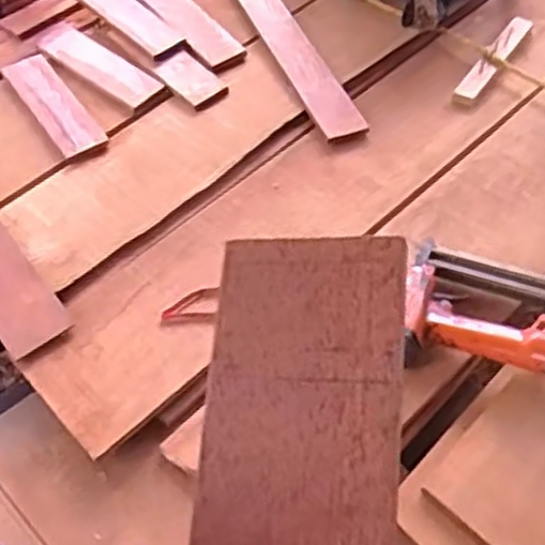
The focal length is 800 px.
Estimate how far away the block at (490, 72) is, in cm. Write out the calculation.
Opposite edges: (526, 18), (459, 103)
Real span ≈ 16.2 cm
Apparent span = √((526 - 459)² + (103 - 18)²) = 108 px
Distance = focal length · real span / apparent span = 800 · 16.2 / 108 = 120.0 cm
